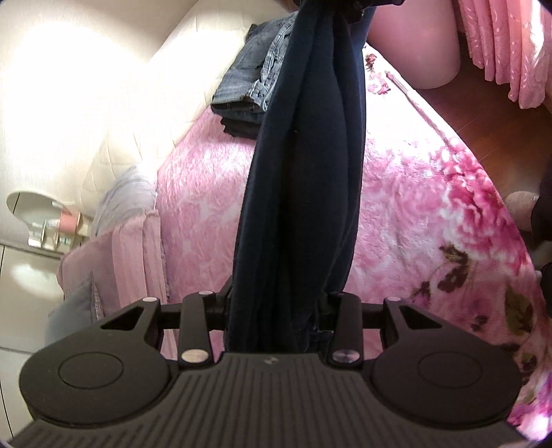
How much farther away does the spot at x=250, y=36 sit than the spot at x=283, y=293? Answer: The spot at x=250, y=36 is farther by 21.0 inches.
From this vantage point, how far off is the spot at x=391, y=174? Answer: I'd say 14.8 inches.
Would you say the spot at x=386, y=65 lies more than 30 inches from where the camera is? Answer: Nope.
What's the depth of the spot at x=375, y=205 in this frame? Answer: About 15.3 inches from the camera.
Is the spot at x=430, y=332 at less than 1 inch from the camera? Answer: Nope.
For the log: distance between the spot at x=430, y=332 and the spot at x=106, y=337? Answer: Close to 3.9 inches.
